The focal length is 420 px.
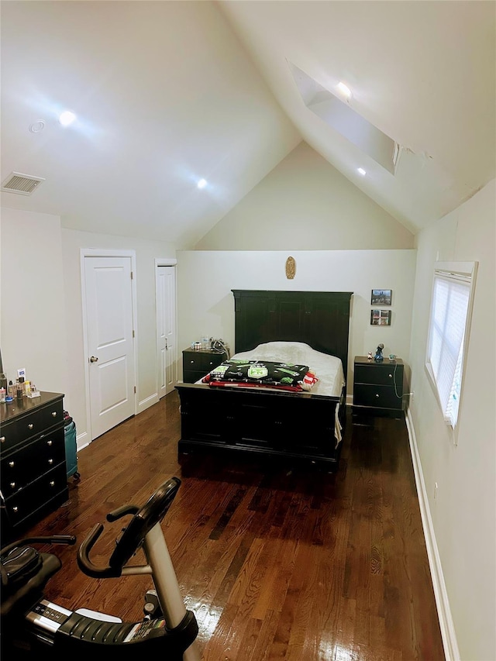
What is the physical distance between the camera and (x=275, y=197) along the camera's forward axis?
20.0 feet

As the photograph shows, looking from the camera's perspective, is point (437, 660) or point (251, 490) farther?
point (251, 490)

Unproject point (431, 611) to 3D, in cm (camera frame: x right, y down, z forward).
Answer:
(104, 160, 239)

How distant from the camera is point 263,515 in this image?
3.30 metres

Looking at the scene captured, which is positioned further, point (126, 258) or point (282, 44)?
point (126, 258)

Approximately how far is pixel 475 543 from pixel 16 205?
3.74 m

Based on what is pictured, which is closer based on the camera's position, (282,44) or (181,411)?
(282,44)

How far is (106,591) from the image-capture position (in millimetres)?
2520

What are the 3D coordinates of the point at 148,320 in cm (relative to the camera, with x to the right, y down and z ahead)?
(-133, -13, 560)

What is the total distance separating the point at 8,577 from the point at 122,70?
2.73 meters

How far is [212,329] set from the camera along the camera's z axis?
636 cm

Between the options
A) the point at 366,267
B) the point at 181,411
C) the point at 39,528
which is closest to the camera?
the point at 39,528

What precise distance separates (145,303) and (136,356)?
70 cm

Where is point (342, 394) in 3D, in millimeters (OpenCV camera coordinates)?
(1119, 755, 4988)

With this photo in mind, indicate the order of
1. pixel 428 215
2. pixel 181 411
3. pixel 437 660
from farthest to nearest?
pixel 181 411
pixel 428 215
pixel 437 660

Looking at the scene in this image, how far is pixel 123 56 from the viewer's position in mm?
2502

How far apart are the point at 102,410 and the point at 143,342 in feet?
3.59

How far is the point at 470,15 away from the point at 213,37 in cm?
229

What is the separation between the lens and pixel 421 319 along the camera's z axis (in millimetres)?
4531

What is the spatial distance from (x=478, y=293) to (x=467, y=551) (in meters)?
1.18

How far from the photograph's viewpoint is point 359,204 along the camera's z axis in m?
5.77

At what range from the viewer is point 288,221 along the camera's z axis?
6094 millimetres

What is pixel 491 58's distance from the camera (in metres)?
1.09
